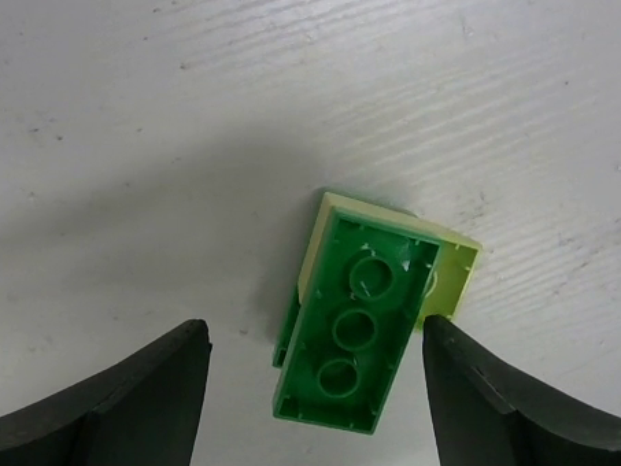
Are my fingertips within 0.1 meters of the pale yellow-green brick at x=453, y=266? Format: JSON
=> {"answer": true}
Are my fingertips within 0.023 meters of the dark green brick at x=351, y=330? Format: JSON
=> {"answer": true}
